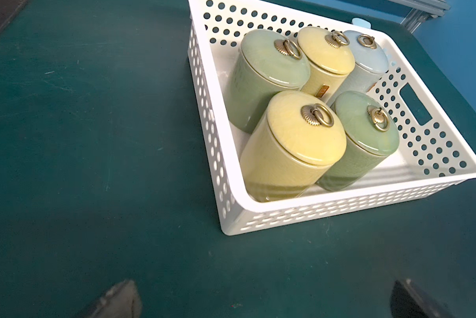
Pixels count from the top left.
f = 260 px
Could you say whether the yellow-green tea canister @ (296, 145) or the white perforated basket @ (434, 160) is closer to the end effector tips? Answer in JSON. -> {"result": "yellow-green tea canister"}
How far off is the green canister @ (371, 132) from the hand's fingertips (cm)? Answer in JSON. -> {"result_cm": 19.6}
